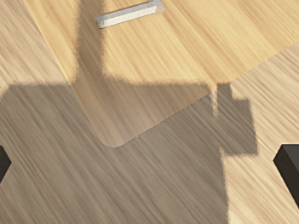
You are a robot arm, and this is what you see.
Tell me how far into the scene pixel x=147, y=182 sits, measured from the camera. 13.3 cm
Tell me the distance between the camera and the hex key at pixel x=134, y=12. 15.8 cm
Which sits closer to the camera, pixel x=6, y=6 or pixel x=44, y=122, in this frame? Pixel x=44, y=122
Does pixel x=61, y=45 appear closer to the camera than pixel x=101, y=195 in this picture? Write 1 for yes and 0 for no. 0
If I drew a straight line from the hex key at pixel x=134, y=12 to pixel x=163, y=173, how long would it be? 10.9 cm
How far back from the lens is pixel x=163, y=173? 13.5 cm
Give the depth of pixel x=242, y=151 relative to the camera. 14.1 cm
